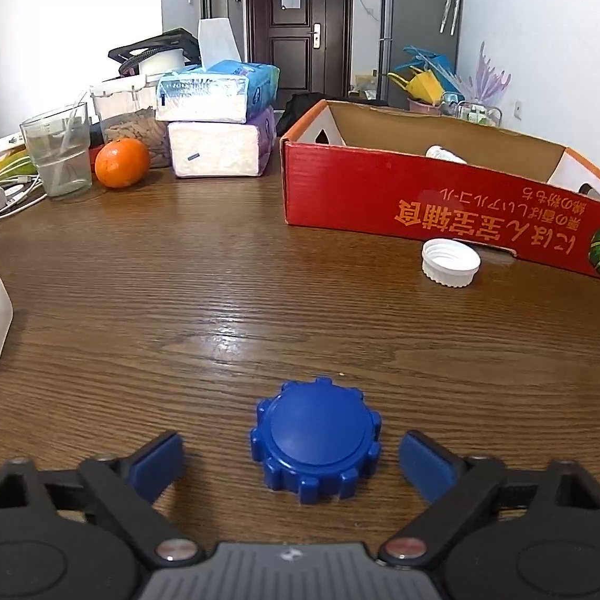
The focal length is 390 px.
In a depth visualization where nearer surfaces are drawn brighter, which would appear brighter, the white cap at pixel x=450, y=262 or the blue cap at pixel x=314, y=437?

the blue cap

Suppose someone pokes the white cap at pixel x=450, y=262 so it slides left in the picture; does it go toward the centre or away from the centre of the frame?

toward the centre

Which way, rightward or leftward in the camera's view, must the white cap at pixel x=450, y=262 be slid to knock into the blue cap at pixel x=314, y=437?

leftward

